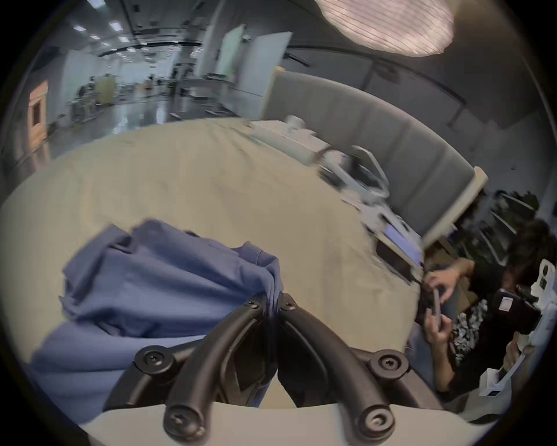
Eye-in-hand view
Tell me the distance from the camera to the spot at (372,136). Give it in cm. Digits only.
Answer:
47.8
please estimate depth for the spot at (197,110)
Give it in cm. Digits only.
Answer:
203.0
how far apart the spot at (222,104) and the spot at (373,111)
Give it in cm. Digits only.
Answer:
308.2
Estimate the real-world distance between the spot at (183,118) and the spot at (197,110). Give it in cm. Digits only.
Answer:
52.3
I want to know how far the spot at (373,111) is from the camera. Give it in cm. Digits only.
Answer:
43.1
